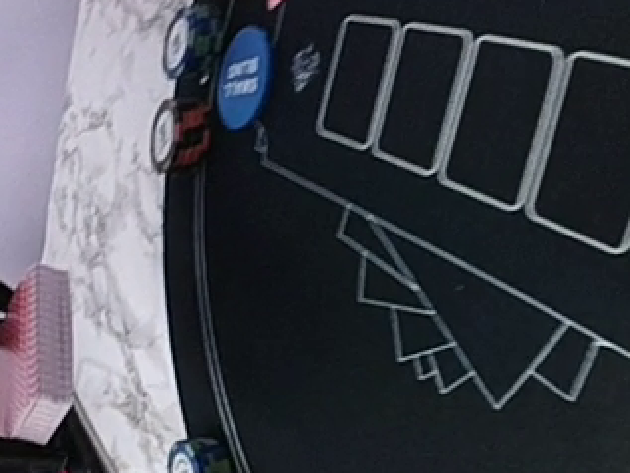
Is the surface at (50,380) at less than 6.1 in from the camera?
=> no
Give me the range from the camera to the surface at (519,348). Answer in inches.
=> about 7.0 in
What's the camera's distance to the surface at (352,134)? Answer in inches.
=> about 9.6 in
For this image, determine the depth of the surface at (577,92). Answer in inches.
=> about 6.5 in
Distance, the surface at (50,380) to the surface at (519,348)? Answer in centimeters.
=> about 16.6 cm
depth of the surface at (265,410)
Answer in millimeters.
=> about 285 mm
